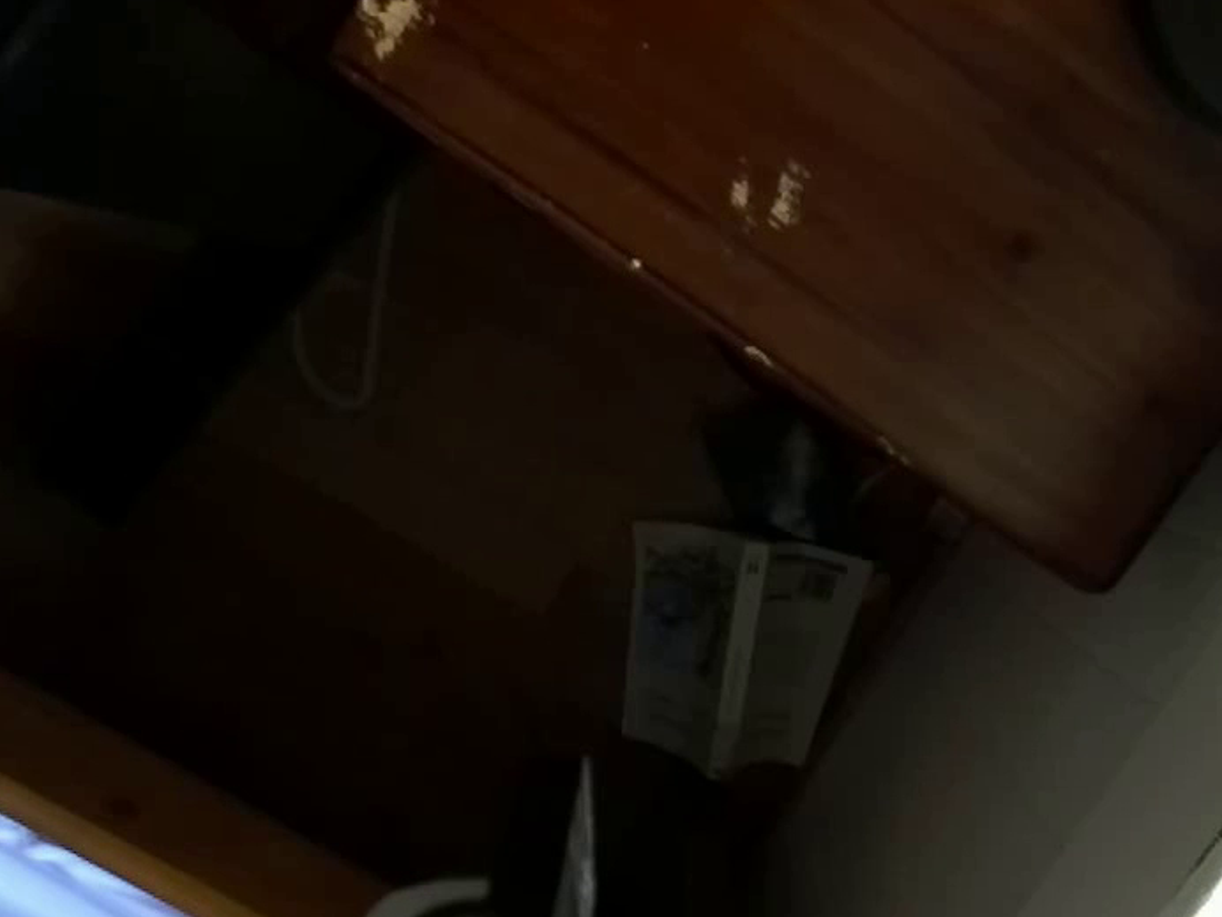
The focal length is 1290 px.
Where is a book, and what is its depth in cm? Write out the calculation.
Location: (742, 606)
Edge pixels: (714, 777), (754, 540)
Span in the image = sqrt((754 - 714)**2 + (777 - 540)**2) = 240 px
Real span ~ 21.2 cm
Distance = focal length * real span / span in the image = 1290 * 21.2 / 240 = 114.0 cm
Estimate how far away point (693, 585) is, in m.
1.104
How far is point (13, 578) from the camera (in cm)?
105.1
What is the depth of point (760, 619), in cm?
111.3
